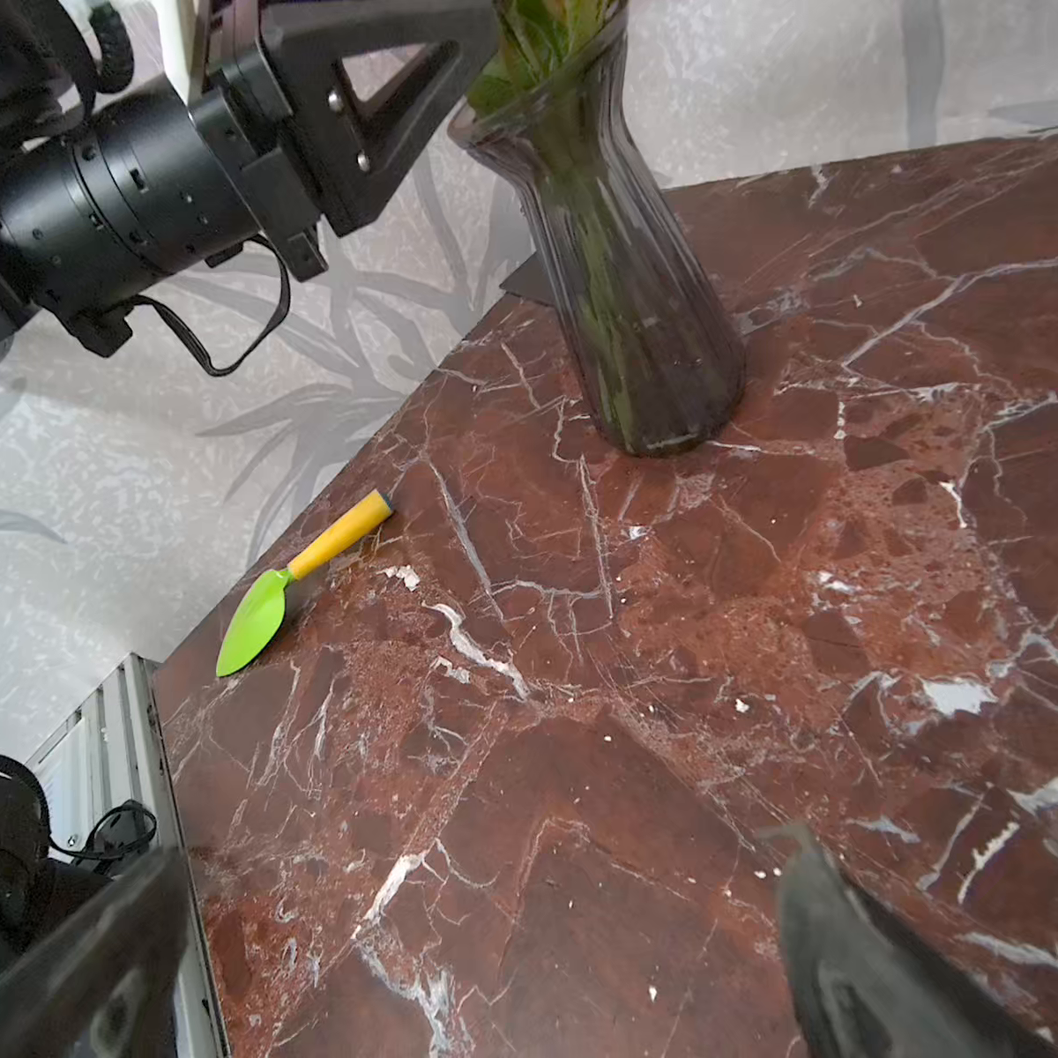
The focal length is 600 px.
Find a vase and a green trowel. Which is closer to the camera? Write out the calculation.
Vase: pixel (648, 332), depth ≈ 33.9 cm
Green trowel: pixel (260, 611), depth ≈ 51.7 cm
Compare the depths: 33.9 < 51.7
Answer: vase
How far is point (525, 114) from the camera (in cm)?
26.4
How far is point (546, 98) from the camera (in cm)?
26.0
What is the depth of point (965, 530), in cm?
26.5
